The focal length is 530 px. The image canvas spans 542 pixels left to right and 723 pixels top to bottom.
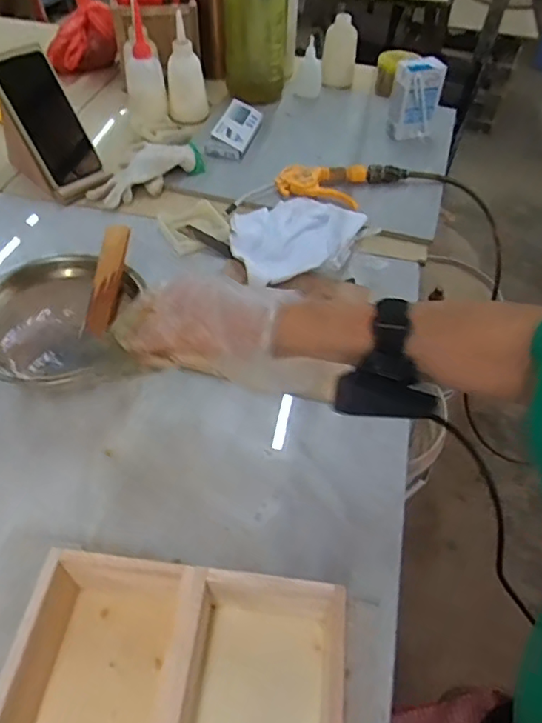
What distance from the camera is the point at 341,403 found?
379mm

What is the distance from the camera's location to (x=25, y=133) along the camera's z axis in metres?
0.717

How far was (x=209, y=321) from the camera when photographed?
0.386 m

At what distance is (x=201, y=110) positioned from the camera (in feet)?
3.083

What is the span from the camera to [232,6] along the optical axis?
881mm

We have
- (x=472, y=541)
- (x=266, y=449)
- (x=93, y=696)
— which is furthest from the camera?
(x=472, y=541)

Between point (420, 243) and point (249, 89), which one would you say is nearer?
point (420, 243)

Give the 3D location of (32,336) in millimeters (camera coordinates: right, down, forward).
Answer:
(-239, -25, 530)

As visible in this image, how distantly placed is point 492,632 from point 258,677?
0.908m

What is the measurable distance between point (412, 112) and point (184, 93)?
385 millimetres

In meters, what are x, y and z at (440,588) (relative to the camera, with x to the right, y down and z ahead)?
(0.366, 0.489, 1.141)

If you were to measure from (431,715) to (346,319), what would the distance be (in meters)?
0.348

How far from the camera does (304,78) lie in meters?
1.018

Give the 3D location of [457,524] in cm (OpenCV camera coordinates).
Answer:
(43.9, 38.1, 124.3)

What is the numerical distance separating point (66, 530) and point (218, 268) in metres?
0.362

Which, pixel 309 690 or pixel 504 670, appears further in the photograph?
pixel 504 670

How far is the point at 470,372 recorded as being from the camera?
0.383 m

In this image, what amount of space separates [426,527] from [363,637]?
912mm

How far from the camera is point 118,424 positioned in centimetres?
50.7

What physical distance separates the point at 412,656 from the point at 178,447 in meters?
0.829

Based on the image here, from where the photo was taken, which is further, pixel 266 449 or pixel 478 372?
pixel 266 449

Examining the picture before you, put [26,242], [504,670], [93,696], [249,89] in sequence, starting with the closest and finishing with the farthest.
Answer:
[93,696] → [26,242] → [249,89] → [504,670]

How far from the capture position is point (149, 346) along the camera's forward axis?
39.8 cm
